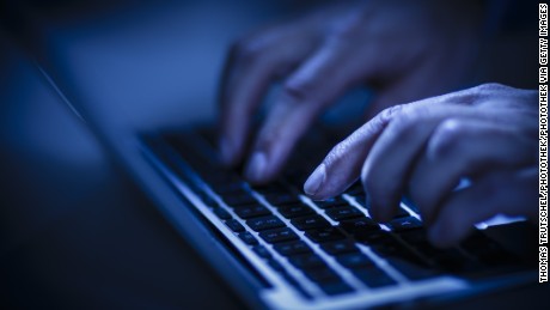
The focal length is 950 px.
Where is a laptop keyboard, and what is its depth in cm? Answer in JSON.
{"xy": [318, 228], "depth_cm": 50.4}
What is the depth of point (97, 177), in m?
0.570
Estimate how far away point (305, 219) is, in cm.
51.6
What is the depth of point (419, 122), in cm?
47.9
